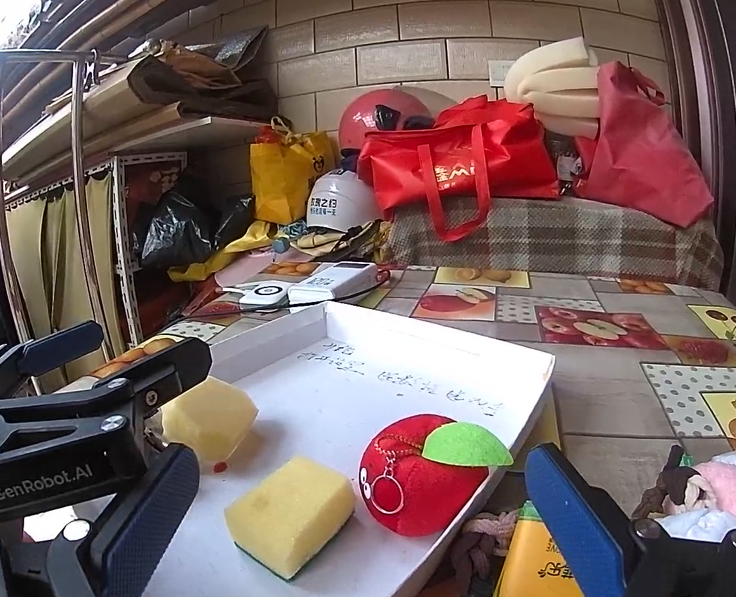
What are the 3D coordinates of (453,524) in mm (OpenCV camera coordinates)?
(36, 92, 139)

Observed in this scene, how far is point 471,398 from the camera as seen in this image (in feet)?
0.98

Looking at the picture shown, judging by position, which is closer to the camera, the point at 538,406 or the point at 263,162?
the point at 538,406

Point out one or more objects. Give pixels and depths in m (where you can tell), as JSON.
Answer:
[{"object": "white tray", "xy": [519, 404]}, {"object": "sponge", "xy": [290, 515], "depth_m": 0.157}]

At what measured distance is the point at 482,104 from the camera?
0.76 meters

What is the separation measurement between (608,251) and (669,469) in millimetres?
630

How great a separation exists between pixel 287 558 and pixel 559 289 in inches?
21.74

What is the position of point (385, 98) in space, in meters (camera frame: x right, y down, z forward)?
(0.043, -0.497, 0.877)

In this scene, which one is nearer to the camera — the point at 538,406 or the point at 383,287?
the point at 538,406

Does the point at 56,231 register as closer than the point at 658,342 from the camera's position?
No

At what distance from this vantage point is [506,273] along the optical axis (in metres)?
0.64

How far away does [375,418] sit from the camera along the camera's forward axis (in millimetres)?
280

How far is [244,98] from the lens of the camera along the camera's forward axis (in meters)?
1.02

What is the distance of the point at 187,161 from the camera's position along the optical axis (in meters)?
1.15

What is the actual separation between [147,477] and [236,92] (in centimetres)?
116.3

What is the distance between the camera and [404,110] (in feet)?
2.85

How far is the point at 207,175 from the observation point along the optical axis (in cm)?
123.3

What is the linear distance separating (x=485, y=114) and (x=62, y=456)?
2.802 feet
